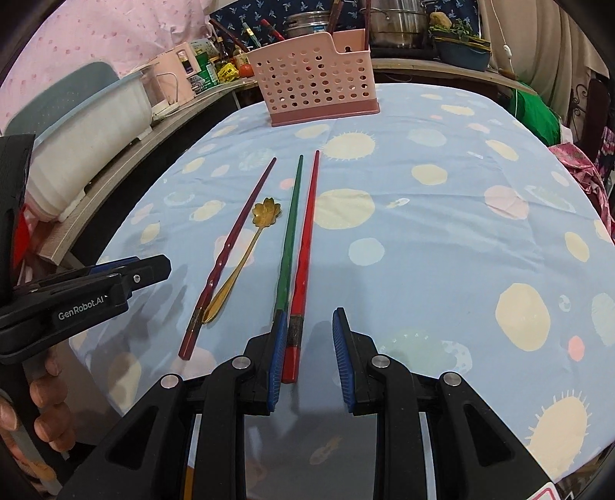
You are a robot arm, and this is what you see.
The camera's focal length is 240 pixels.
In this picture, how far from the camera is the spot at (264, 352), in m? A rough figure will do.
0.09 metres

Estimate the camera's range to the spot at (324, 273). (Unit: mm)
157 millimetres

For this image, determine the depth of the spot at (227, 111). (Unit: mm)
694 millimetres

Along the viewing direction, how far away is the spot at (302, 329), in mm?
135 millimetres

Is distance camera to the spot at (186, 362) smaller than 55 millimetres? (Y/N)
N

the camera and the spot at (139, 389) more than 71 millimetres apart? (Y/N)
Y

